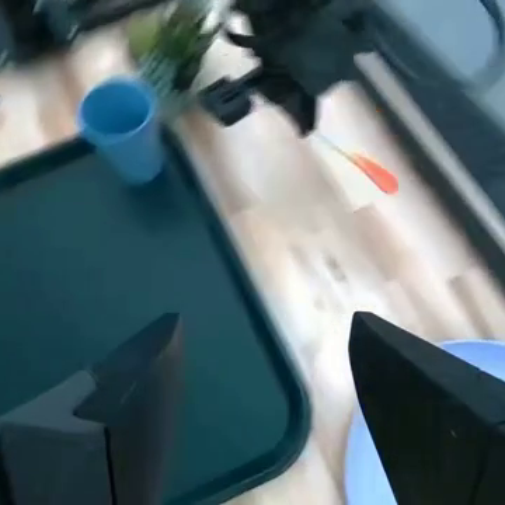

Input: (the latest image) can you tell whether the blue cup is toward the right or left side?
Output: left
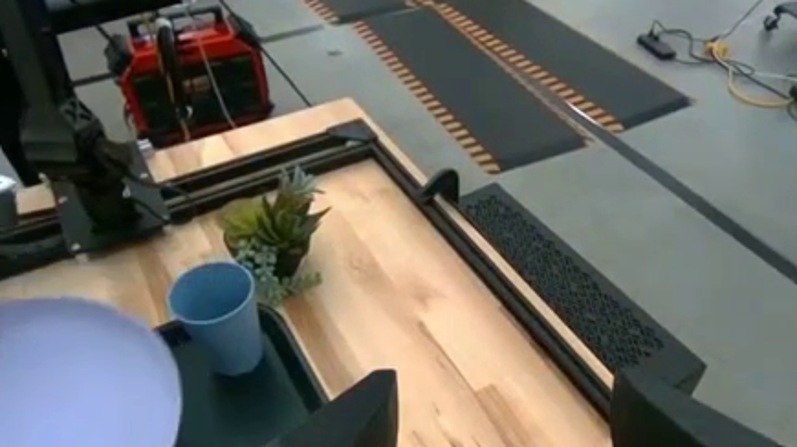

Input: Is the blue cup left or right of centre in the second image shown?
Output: left
